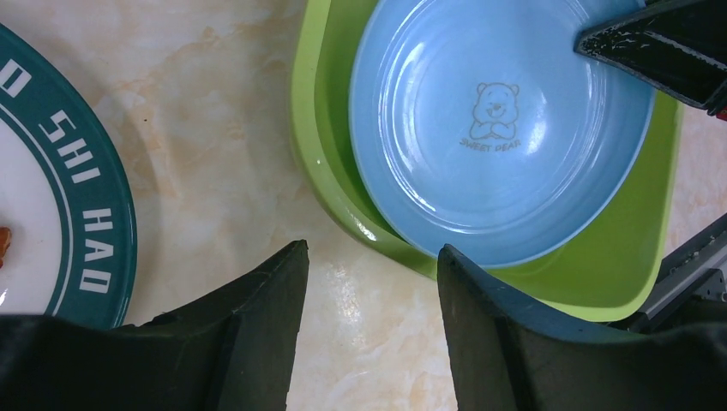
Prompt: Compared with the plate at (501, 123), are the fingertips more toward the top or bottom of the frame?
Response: Bottom.

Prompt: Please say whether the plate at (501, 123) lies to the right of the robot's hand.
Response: Yep.

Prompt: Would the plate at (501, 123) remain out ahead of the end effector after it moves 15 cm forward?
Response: Nope.

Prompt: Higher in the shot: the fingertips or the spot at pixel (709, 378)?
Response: The fingertips.

